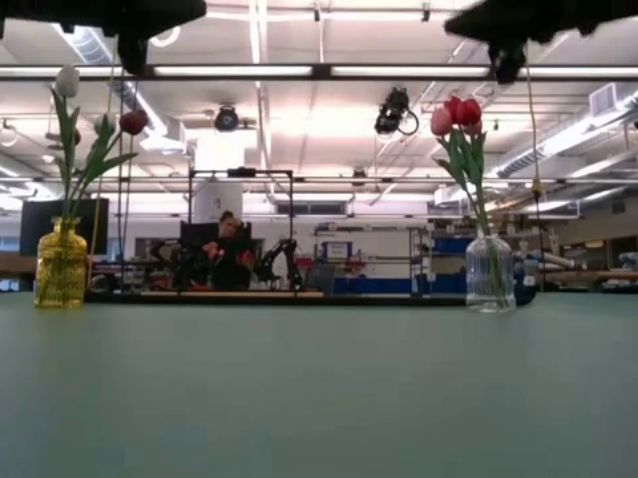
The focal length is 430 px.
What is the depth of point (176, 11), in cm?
44.1
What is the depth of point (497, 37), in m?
0.439
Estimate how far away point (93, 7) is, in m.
0.420
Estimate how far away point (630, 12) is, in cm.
42.2
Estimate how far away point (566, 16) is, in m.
0.417
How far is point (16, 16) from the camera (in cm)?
43.8
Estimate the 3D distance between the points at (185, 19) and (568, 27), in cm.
38.7
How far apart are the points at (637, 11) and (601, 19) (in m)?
0.033
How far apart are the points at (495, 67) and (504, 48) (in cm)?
6.9
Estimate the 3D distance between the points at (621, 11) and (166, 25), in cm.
45.0
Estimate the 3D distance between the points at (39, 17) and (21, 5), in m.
0.018
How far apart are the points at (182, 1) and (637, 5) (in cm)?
44.2
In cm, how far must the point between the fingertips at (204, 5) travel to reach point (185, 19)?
2.4
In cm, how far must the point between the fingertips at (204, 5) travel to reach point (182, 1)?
2.4
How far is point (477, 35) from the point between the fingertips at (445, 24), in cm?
3.4
